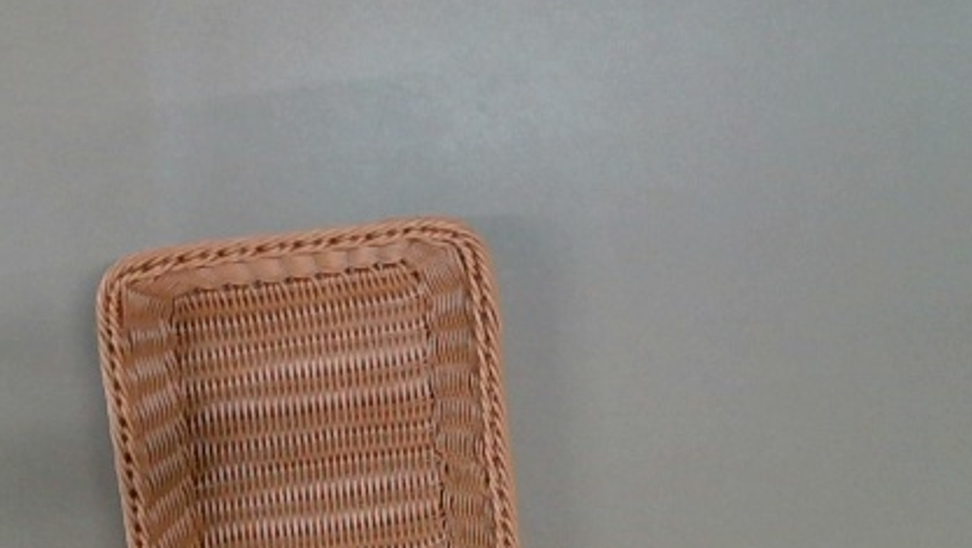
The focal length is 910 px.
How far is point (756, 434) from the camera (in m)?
0.630
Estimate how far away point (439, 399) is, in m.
0.610
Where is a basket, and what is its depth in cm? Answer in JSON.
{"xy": [306, 392], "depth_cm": 61.3}
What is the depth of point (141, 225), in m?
0.605
